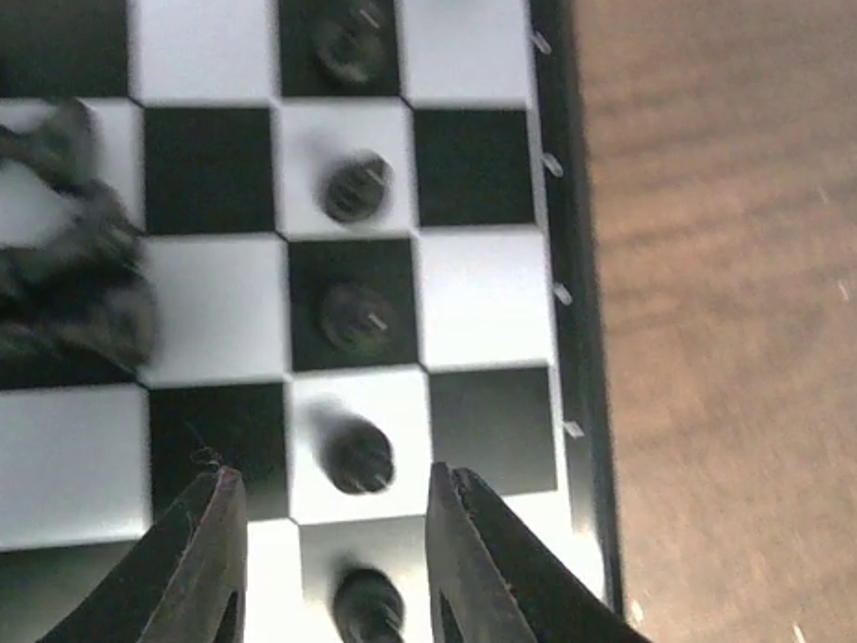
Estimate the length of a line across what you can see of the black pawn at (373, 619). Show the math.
True size ≈ 1.5 cm
Opposite edges: (335, 621), (403, 618)
Size in the image = √((403 - 335)² + (621 - 618)²) = 68 px
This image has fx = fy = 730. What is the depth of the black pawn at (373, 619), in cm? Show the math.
Distance from the camera = focal length · true size / size in the image = 730 · 1.5 / 68 = 16.1 cm
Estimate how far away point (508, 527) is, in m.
0.074
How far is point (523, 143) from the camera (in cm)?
17.9
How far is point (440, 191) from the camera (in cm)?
17.4
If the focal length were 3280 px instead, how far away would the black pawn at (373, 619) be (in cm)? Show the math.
Distance from the camera = focal length · true size / size in the image = 3280 · 1.5 / 68 = 72.4 cm
